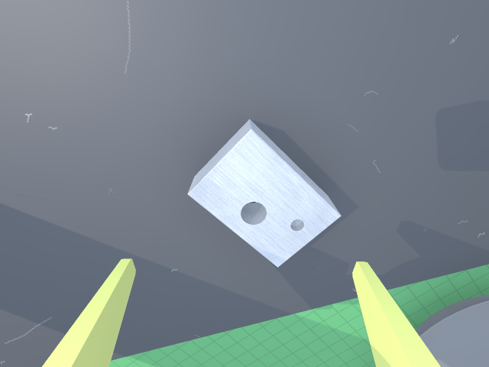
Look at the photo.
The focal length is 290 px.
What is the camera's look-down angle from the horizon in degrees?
67°
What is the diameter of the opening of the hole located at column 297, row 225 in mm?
8 millimeters
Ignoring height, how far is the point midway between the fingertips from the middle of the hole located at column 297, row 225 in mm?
32 millimeters
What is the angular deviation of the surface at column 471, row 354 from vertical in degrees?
90°
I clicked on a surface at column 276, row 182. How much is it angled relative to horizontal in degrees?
0°
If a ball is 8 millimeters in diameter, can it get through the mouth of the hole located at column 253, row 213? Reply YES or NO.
YES
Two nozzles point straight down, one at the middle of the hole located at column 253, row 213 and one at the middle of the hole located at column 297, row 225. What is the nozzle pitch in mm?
26 millimeters
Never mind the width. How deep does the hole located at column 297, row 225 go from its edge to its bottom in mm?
5 millimeters
